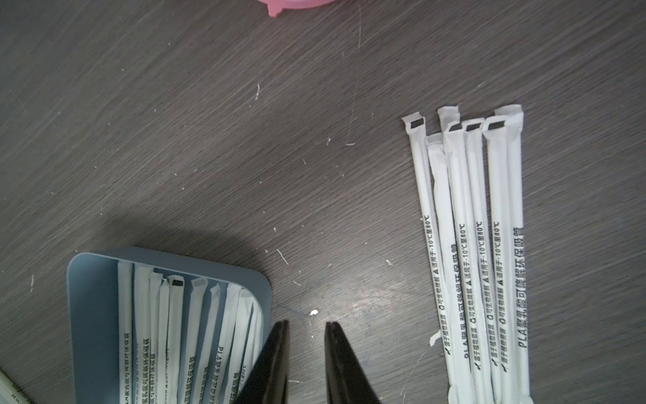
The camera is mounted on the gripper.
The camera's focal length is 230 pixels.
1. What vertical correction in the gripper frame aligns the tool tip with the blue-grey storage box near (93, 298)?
3.4 inches down
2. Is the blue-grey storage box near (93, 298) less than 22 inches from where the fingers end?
Yes
